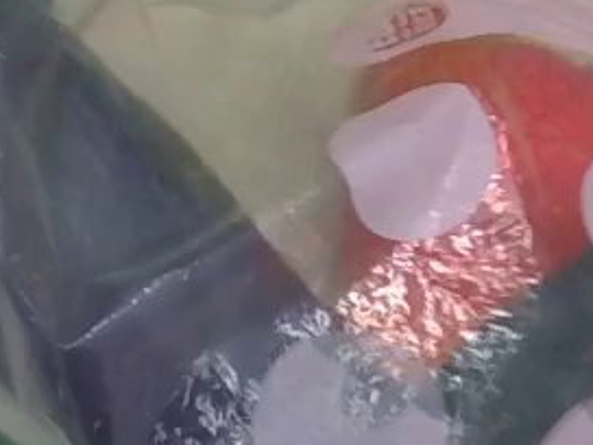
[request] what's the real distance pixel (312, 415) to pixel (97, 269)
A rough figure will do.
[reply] about 37 millimetres
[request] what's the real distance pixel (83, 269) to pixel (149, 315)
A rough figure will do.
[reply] about 11 millimetres
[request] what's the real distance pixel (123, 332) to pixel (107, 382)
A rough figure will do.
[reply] about 7 millimetres
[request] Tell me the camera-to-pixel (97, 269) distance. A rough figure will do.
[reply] about 133 millimetres
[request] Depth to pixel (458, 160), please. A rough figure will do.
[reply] about 153 millimetres
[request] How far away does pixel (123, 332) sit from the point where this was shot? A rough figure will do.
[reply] about 131 millimetres
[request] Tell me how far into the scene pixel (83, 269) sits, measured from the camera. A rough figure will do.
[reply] about 132 millimetres
